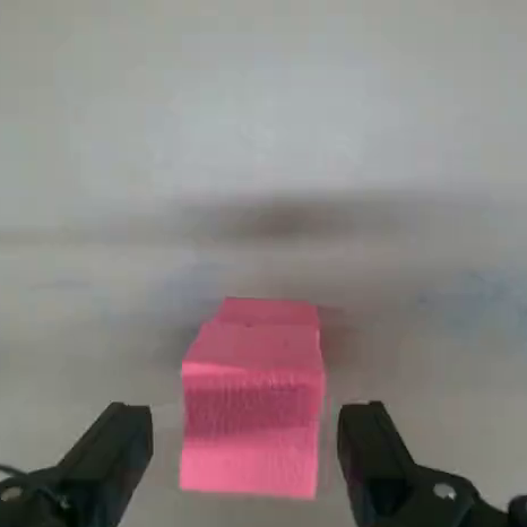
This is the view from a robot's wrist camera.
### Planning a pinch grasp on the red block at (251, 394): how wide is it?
About 5.9cm.

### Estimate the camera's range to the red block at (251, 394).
About 18.3cm.

